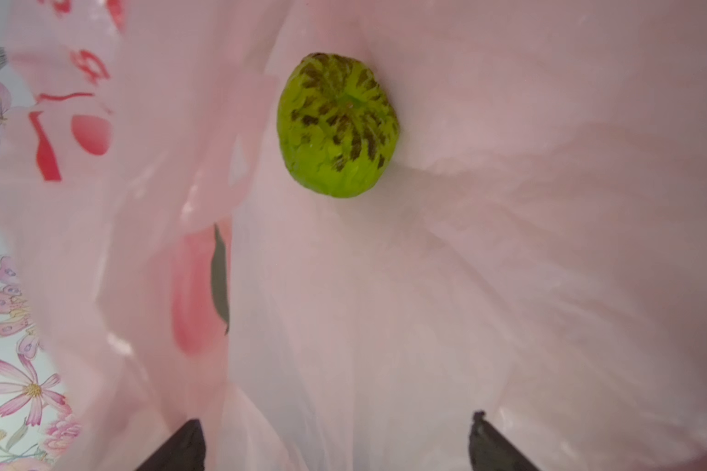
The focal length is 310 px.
State the lateral offset of the green bumpy ball at (337, 125) with respect to the gripper tips.
0.4 centimetres to the right
Along the direction of approach, how far does the green bumpy ball at (337, 125) lie ahead of the tips?
~9.9 centimetres
How much do I need to move up or down, in my own frame, to center the gripper on the green bumpy ball at (337, 125)?
7.5 centimetres up
